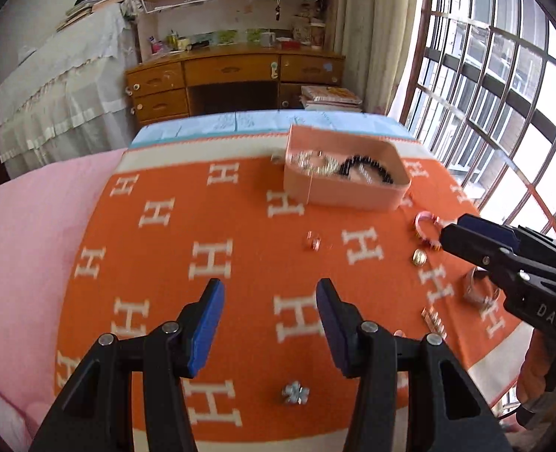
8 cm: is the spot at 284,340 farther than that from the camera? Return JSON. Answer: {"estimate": true}
